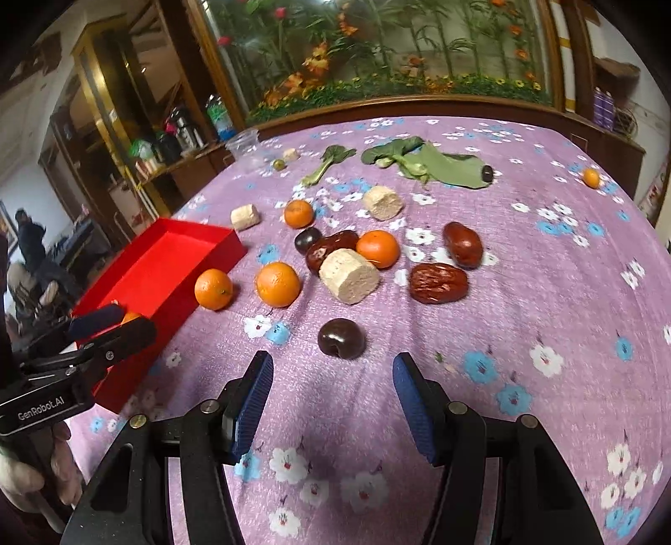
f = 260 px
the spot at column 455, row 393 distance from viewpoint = 127 millimetres
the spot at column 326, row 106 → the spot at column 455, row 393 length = 1396 millimetres
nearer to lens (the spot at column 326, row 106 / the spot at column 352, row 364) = the spot at column 352, row 364
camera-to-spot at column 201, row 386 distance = 172 millimetres
